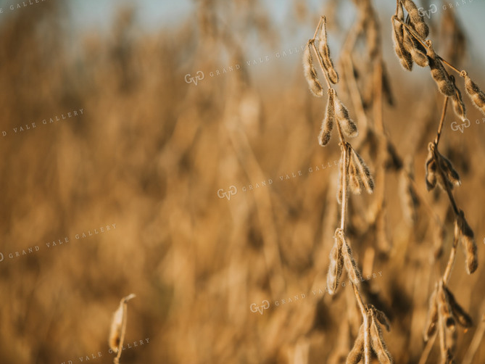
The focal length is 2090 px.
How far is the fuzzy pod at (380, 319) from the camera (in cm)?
184.9
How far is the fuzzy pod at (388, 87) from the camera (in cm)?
201.1
